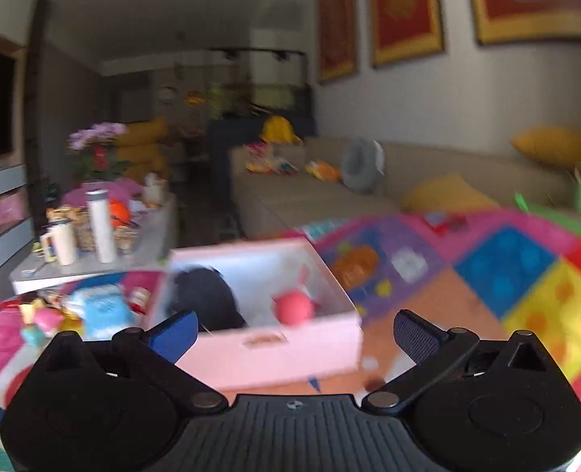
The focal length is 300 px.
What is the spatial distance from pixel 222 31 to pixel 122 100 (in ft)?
8.328

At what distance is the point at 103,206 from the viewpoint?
740mm

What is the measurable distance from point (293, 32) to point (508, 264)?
3.869 meters

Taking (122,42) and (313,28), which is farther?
(122,42)

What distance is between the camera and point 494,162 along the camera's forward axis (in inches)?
33.17

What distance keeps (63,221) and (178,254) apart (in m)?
0.691

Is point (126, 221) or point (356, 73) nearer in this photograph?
point (126, 221)

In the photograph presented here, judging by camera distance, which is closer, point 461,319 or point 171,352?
point 171,352

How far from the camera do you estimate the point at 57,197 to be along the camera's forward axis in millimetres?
2623

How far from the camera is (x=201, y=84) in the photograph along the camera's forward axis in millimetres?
5060

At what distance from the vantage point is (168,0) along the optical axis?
8.634 ft

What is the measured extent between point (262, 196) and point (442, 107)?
104.7 centimetres

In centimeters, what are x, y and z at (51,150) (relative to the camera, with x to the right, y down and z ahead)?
(-277.9, -100.8, 256.8)

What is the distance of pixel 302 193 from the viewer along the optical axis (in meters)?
1.525

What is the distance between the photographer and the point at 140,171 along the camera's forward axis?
7.535 feet

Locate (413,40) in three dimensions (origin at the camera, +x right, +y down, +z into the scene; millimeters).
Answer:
(680, -1091, 1306)

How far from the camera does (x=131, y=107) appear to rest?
4929 mm

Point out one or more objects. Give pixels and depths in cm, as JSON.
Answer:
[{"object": "ball", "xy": [293, 310], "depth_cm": 22.3}]
